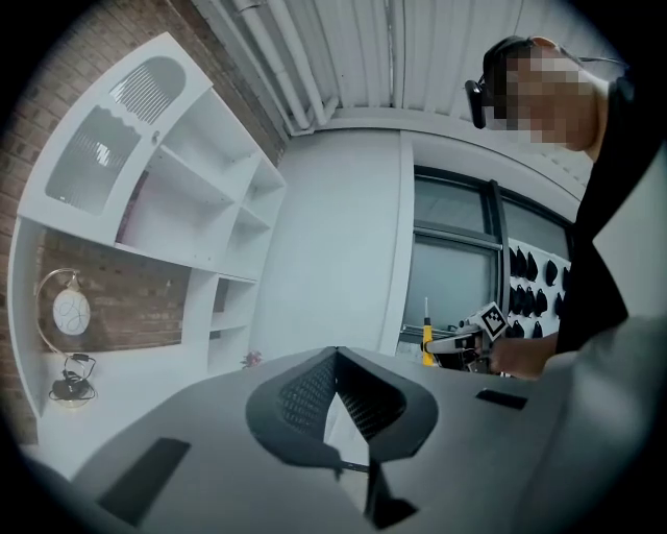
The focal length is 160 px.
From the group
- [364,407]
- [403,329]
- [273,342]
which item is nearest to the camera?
[364,407]

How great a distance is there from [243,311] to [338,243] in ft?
2.407

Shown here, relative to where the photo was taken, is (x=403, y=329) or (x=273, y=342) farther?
(x=403, y=329)

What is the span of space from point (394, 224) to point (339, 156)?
797 mm

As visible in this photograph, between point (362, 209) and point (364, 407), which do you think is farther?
point (362, 209)

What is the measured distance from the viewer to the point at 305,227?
43.11 inches

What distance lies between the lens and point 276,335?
97.6 cm

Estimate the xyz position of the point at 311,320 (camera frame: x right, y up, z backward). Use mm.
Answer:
(-146, -334, -952)

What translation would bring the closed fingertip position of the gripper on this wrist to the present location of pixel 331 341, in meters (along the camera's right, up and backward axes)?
(-0.022, -0.397, -0.792)

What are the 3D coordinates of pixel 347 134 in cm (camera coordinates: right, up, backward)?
(13.0, 131.0, -125.0)

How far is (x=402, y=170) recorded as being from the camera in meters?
1.043

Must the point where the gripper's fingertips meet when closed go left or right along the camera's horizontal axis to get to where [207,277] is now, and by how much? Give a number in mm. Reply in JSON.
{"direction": "left", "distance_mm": 590}

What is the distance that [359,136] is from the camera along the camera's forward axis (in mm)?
1215

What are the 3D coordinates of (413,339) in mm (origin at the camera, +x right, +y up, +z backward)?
(578, -526, -1018)

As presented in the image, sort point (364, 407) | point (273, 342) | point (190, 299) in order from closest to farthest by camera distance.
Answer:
point (364, 407), point (190, 299), point (273, 342)

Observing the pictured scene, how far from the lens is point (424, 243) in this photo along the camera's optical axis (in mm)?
1208

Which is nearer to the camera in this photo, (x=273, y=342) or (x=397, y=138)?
(x=273, y=342)

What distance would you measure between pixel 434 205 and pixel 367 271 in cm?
106.5

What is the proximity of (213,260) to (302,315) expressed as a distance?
60.8 centimetres

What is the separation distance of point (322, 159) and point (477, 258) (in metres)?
1.615

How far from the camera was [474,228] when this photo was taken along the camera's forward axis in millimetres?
1200

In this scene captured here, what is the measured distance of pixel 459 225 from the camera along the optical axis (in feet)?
4.063

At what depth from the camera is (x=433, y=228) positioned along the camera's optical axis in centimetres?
114.8

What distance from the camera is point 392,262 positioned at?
0.930m

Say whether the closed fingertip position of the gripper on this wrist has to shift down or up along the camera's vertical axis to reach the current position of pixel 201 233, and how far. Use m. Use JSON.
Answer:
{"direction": "up", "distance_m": 0.230}

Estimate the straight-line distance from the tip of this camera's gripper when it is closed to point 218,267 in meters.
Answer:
0.716

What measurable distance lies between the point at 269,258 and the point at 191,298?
59.3 centimetres
